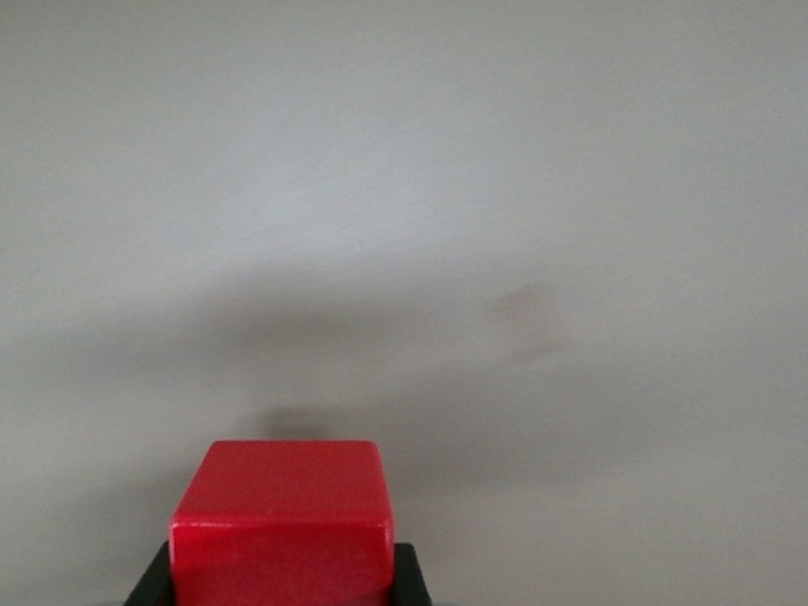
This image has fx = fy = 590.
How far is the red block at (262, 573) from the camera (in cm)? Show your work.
Real size ≈ 4.9 cm
Opposite edges: (171, 573), (391, 573)
Apparent size = 391 - 171 = 220 px
Distance from the camera = focal length * real size / apparent size = 590 * 4.9 / 220 = 13.1 cm
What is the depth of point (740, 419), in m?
0.24
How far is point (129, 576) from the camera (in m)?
0.24
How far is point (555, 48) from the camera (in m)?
0.22
